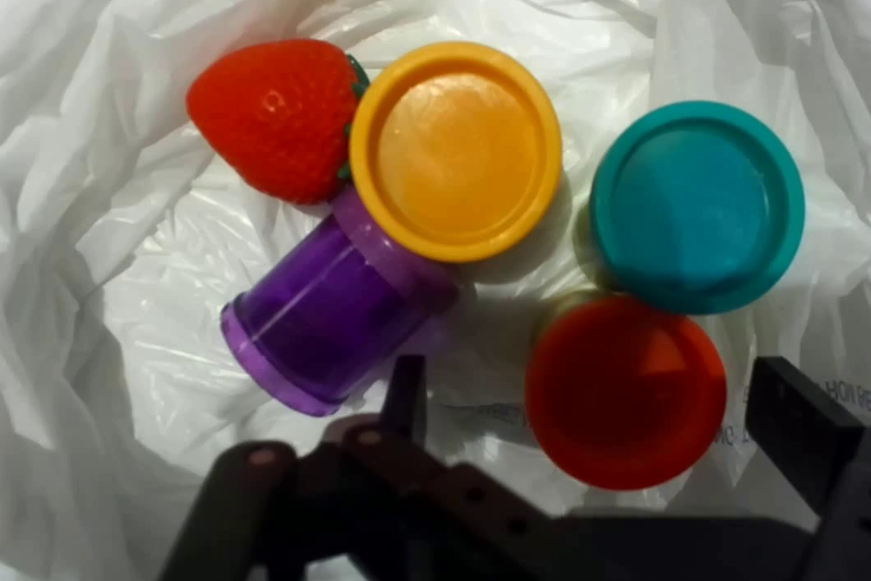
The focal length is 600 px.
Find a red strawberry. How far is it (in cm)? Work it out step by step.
Location: (274, 95)
Endpoints: (256, 188), (286, 41)
Apparent size = √((286 − 256)² + (188 − 41)²) = 150 px
Physical size ≈ 4.0 cm
Distance = focal length × physical size / apparent size = 600 × 4.0 / 150 = 16.0 cm
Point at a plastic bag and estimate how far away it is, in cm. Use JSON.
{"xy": [113, 233], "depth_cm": 19.6}
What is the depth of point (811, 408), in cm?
13.1
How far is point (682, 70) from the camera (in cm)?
17.3
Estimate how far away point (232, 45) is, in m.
0.166
